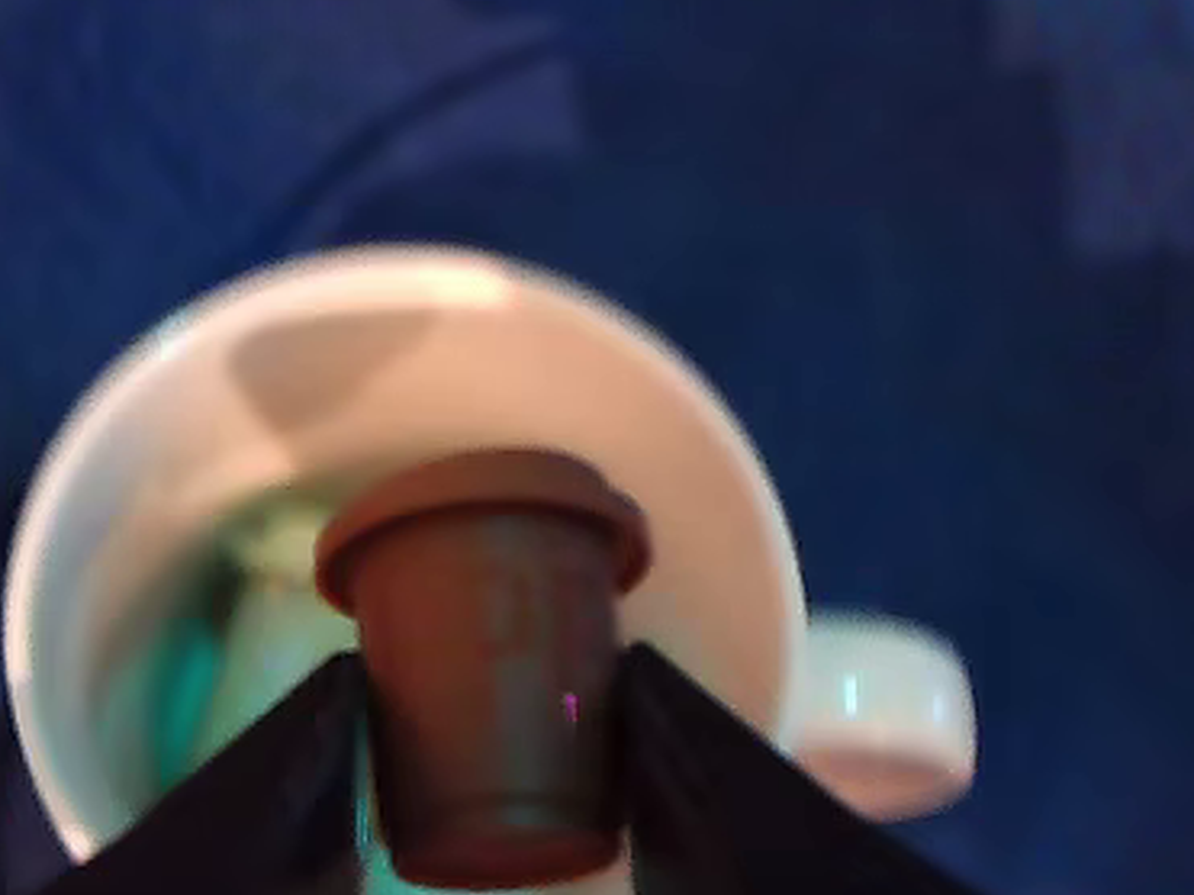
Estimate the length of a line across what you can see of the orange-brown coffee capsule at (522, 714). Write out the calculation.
Physical size ≈ 3.3 cm
Edges: (457, 455), (563, 877)
Apparent size = sqrt((563 - 457)^2 + (877 - 455)^2) = 435 px
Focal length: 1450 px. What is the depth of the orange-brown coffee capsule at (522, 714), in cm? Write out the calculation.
Depth = focal length * physical size / apparent size = 1450 * 3.3 / 435 = 11.0 cm
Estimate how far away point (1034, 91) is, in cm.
24.7
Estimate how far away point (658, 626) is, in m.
0.161
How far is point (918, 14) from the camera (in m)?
0.251
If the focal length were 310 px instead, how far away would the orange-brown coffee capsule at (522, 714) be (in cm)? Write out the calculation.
Depth = focal length * physical size / apparent size = 310 * 3.3 / 435 = 2.4 cm
